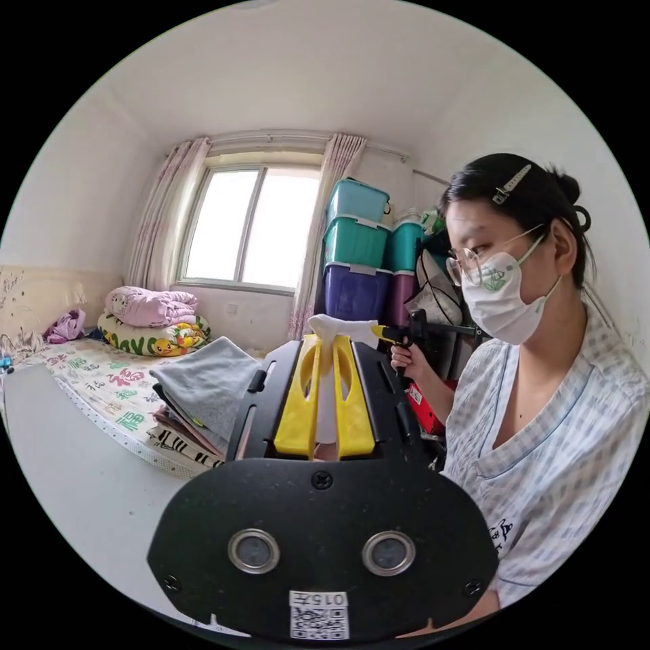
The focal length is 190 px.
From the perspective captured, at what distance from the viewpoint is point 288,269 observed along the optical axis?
6.281 feet

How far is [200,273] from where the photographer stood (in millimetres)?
1897

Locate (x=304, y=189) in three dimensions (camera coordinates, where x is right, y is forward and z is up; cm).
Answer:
(-26.6, 183.6, 163.2)

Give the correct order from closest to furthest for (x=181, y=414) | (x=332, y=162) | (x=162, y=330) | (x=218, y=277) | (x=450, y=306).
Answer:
(x=181, y=414) < (x=450, y=306) < (x=162, y=330) < (x=332, y=162) < (x=218, y=277)

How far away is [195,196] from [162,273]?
3.756 feet

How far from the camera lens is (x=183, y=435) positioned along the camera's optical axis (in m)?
0.430

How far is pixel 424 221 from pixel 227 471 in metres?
1.209

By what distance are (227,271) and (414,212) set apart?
1.967 metres

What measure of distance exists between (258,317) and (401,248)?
1377mm

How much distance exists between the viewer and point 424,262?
950mm

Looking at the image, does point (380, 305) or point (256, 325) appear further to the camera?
point (256, 325)

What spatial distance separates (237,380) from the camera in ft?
1.747

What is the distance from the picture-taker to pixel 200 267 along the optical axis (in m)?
1.887

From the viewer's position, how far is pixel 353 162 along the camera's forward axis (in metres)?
1.536

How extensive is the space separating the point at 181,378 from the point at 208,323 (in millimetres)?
1490

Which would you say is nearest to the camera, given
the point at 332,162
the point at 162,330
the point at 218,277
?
the point at 162,330

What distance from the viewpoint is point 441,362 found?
1212 millimetres

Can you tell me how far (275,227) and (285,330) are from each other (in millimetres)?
1146

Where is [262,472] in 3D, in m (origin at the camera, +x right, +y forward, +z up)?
(-0.020, 0.046, -0.043)

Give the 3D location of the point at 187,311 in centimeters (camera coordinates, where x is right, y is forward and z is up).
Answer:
(-119.1, 136.3, 16.5)

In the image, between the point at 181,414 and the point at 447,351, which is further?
the point at 447,351

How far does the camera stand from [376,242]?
1.171 metres

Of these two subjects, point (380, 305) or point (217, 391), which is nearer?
point (217, 391)
